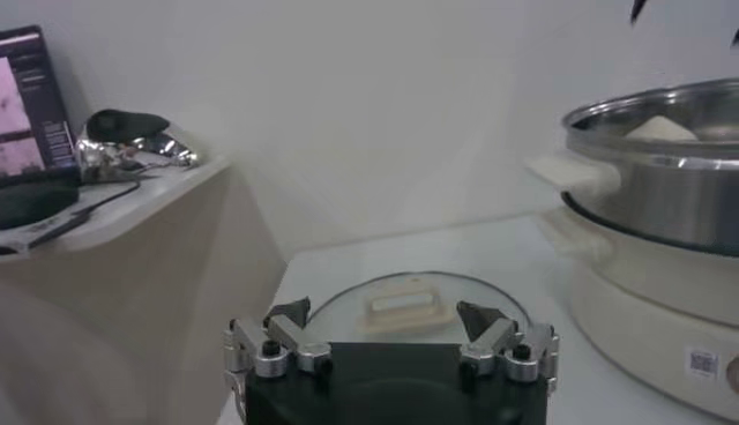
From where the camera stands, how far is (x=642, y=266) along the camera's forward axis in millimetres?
291

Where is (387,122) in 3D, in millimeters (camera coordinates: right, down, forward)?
(27, -154, 644)

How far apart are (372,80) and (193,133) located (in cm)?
32.8

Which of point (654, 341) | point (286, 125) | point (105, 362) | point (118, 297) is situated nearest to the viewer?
point (654, 341)

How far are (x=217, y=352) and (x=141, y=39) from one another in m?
0.635

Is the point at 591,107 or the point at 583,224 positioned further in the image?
the point at 591,107

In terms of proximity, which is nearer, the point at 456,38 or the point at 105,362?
the point at 456,38

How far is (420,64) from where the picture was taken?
0.607m

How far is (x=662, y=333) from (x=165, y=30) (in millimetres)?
752

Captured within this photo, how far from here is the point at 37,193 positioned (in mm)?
474

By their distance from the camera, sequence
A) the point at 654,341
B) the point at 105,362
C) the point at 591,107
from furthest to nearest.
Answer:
1. the point at 105,362
2. the point at 591,107
3. the point at 654,341

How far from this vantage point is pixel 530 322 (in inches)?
16.98

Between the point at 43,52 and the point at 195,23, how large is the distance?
0.255 m

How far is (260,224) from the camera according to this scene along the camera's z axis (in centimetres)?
72.6

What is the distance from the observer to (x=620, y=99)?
42.0cm

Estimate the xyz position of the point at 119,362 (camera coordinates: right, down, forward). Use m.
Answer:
(-0.580, 0.341, 0.865)

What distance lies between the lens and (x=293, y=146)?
0.667 meters

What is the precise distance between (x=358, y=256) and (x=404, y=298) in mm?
232

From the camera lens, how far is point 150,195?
473 mm

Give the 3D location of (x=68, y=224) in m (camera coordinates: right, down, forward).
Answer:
(-0.311, 0.011, 0.386)

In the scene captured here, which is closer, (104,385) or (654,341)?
(654,341)

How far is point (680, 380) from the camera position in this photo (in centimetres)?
29.6

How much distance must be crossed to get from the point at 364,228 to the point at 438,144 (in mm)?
203
